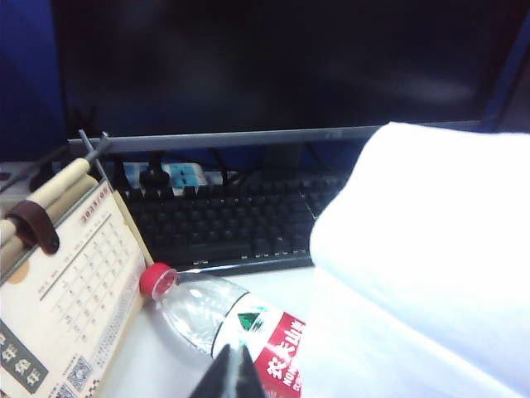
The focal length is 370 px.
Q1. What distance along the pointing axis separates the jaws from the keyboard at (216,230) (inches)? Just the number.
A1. 12.2

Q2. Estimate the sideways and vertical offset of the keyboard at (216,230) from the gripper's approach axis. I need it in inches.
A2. left 2.4; down 6.7

